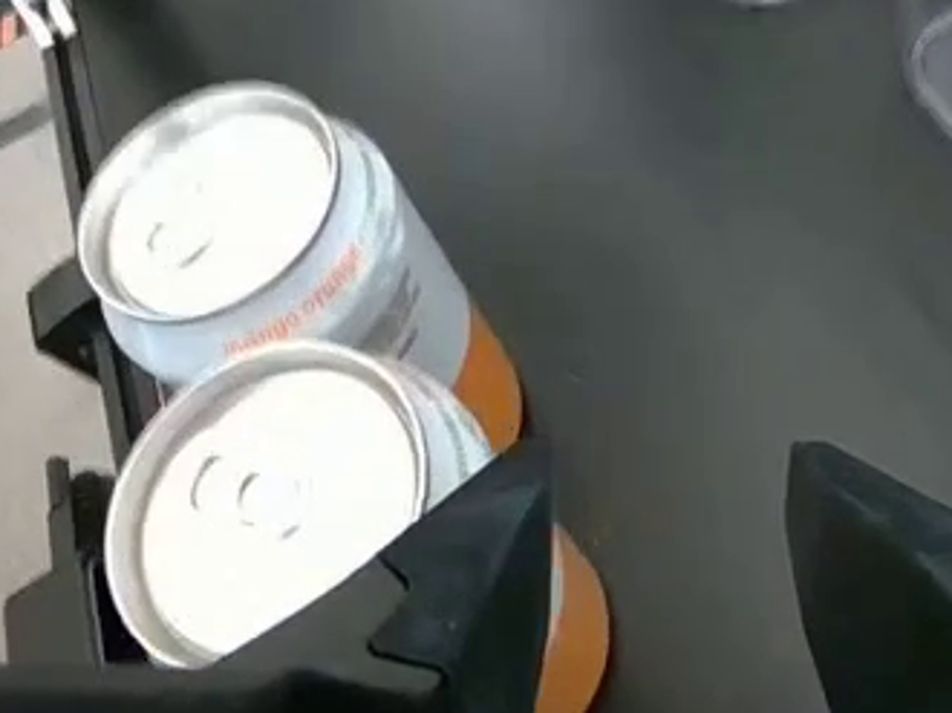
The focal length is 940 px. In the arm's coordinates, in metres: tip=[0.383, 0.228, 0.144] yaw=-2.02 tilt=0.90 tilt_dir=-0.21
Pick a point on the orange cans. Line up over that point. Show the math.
Orange cans: pixel (284, 492)
Spot straight below the gripper: (797, 660)
Gap right in the picture ≈ -0.069 m
Gap up in the picture ≈ 0.010 m
Picture right, in the arm's axes = (cos(yaw), sin(yaw)) = (cos(-2.02), sin(-2.02)) = (-0.434, -0.901)
Picture up, in the arm's axes = (-sin(yaw), cos(yaw)) = (0.901, -0.434)
Move = gap right × picture right + gap up × picture up = -0.069 × (-0.434, -0.901) + 0.010 × (0.901, -0.434) = (0.039, 0.058) m
Goal = tip + move = (0.383, 0.228) + (0.039, 0.058) = (0.422, 0.286) m
Length of the move = √(0.039² + 0.058²) = 0.070 m
Lined up already (within 0.02 m)? 0.070 ≥ 0.02, so no
